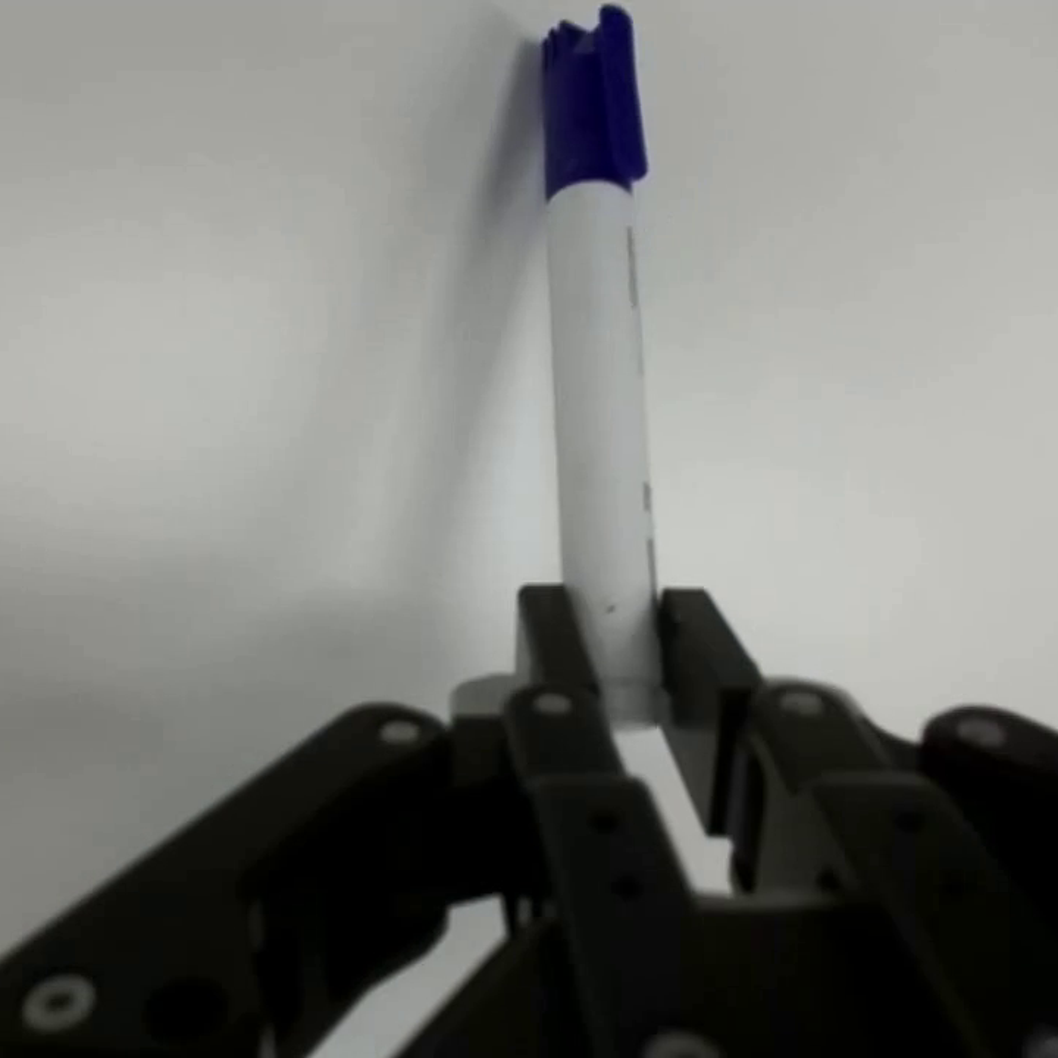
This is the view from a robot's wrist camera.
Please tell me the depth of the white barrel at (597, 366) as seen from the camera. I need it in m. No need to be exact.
It's 0.17 m away.

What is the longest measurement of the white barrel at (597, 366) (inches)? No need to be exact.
I make the white barrel at (597, 366) about 4 in.

